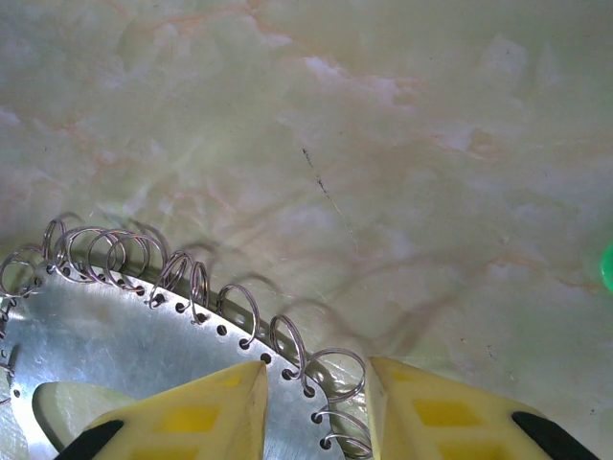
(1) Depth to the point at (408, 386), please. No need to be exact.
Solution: 7 centimetres.
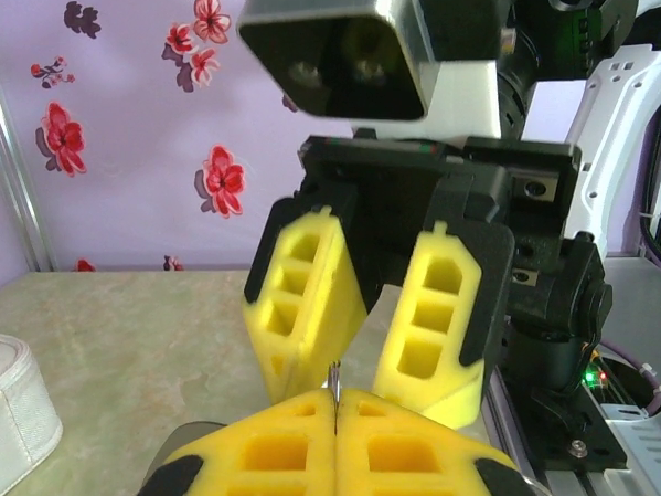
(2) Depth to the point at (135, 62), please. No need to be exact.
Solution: 66 centimetres.
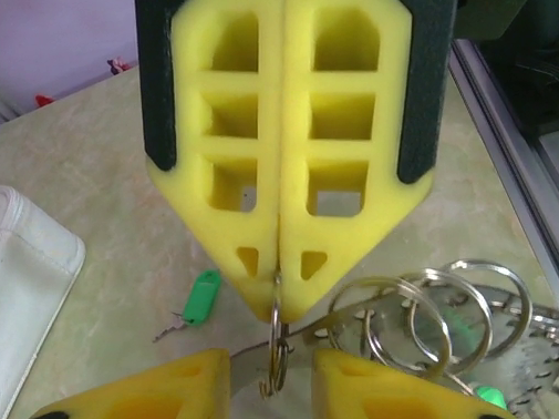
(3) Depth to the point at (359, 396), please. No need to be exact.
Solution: 7 centimetres.
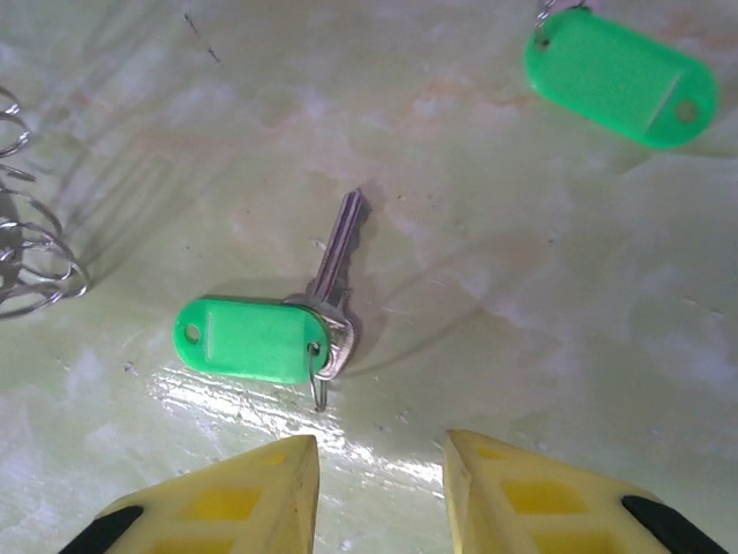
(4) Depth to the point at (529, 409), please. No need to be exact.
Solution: 12 centimetres.
